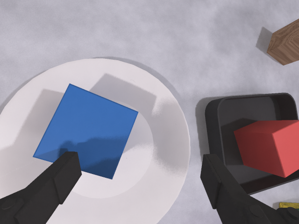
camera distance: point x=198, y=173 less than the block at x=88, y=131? no
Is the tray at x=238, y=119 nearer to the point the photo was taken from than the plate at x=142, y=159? no
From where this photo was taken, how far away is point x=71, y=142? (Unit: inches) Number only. 4.4
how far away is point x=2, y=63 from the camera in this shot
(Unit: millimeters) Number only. 160
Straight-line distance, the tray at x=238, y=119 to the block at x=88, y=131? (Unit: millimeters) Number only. 240
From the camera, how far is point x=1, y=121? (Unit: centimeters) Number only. 13.7
